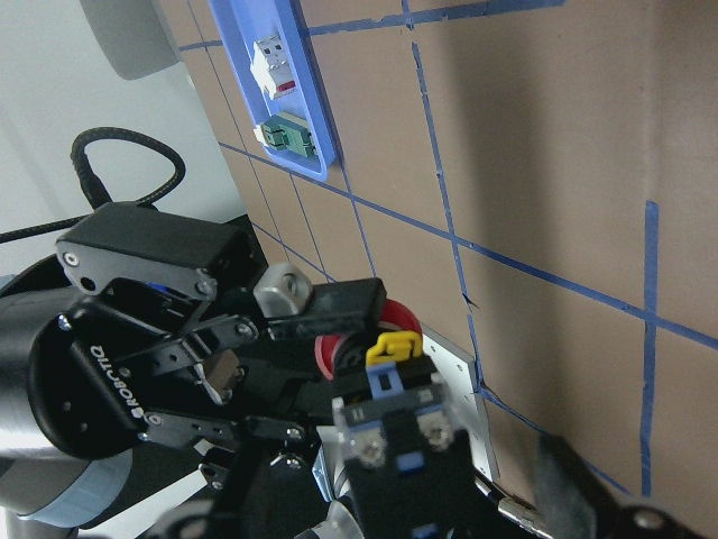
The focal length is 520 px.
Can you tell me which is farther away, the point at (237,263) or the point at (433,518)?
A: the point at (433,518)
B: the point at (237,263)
B
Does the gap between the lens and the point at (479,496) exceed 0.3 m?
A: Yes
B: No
B
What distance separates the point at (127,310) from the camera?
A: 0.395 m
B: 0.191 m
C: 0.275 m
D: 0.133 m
B
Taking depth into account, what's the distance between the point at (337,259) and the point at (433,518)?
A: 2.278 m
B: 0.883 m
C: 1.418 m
B
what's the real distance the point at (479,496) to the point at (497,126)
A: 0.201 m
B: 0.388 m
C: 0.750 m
B
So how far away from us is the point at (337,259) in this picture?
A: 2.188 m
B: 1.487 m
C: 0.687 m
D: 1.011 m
D
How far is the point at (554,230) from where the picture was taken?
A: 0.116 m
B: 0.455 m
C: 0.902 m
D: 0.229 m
B
